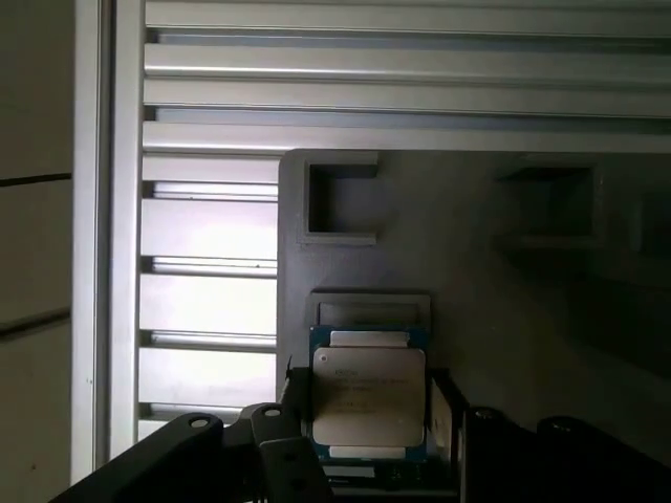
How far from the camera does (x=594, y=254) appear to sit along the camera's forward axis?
0.205m

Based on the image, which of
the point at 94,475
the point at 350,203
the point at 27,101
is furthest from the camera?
the point at 27,101

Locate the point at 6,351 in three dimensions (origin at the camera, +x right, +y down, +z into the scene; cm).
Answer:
(-87.2, 25.2, 108.4)

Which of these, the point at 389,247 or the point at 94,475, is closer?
the point at 94,475

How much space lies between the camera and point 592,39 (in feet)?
0.678

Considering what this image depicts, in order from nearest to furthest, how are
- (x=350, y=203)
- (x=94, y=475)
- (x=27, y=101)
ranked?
1. (x=94, y=475)
2. (x=350, y=203)
3. (x=27, y=101)

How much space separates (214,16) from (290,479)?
220mm

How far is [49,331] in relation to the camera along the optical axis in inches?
42.42

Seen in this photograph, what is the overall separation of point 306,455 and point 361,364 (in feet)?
0.221

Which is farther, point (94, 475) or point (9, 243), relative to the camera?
point (9, 243)

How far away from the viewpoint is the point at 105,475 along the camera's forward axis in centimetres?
8.3

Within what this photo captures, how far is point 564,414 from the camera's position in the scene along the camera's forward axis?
0.209m

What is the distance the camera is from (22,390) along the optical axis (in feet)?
3.573

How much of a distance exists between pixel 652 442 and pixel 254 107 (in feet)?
0.873

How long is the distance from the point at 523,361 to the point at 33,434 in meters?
1.337

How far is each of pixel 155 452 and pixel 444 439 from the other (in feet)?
0.271

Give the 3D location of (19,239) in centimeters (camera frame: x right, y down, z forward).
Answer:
(-82.6, -4.4, 106.7)

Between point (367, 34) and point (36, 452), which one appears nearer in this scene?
point (367, 34)

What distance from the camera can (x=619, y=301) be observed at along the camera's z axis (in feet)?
0.549

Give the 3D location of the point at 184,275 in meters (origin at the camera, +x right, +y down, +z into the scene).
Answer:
(-0.081, 0.010, 0.219)

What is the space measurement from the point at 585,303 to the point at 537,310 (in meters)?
0.023

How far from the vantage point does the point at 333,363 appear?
0.155 metres

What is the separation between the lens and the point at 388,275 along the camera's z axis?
20.8cm
